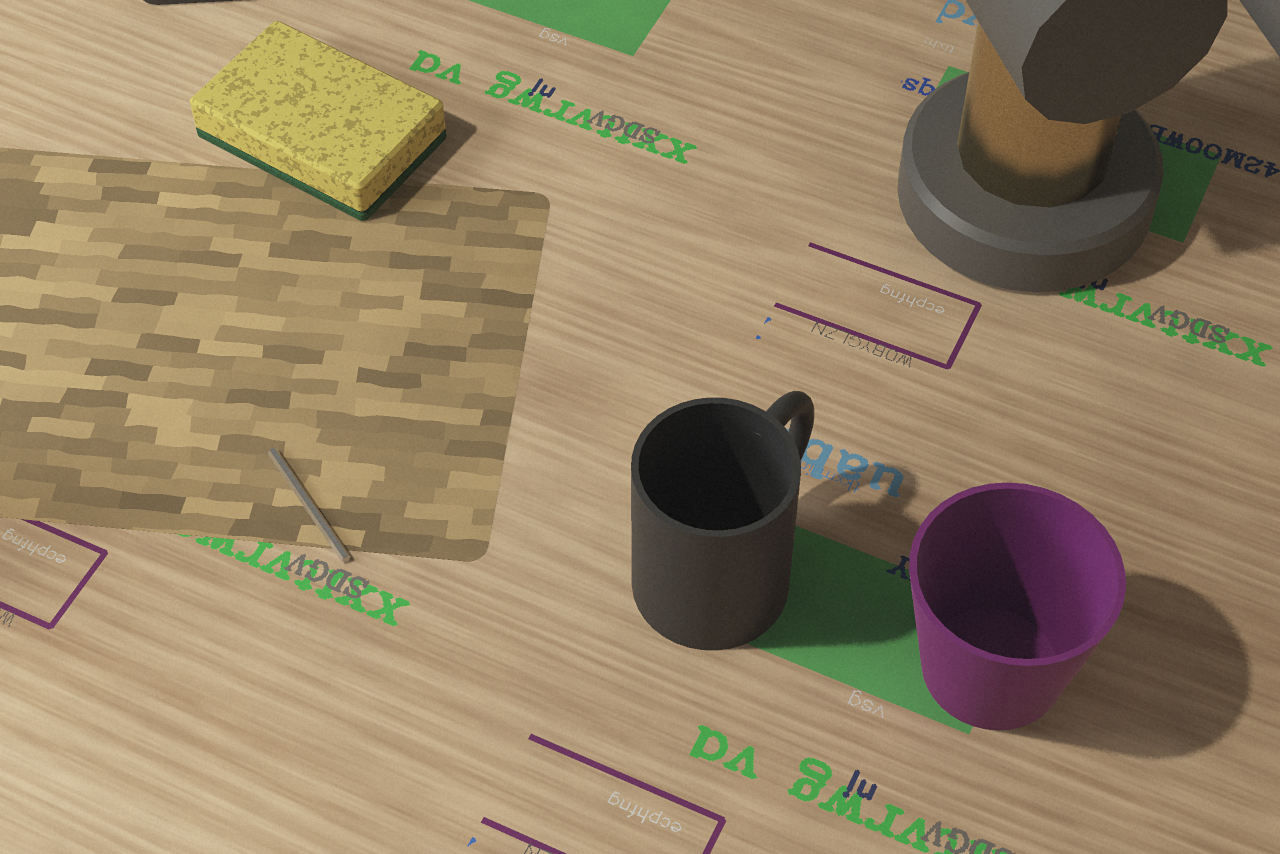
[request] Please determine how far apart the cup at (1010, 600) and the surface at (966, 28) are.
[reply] Somewhere around 35.9 cm.
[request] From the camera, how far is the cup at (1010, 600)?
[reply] I'd estimate 92.9 cm.
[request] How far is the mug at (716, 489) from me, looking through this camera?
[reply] 94.4 cm from the camera.
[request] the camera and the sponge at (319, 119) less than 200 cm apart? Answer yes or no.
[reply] yes
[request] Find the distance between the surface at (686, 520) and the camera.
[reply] Depth: 96.1 cm.
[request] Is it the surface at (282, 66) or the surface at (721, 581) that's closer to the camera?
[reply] That would be the surface at (721, 581).
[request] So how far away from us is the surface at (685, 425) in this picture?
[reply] Looks like 90.2 cm.
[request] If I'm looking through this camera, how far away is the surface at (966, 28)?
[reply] Maybe 114.8 cm.
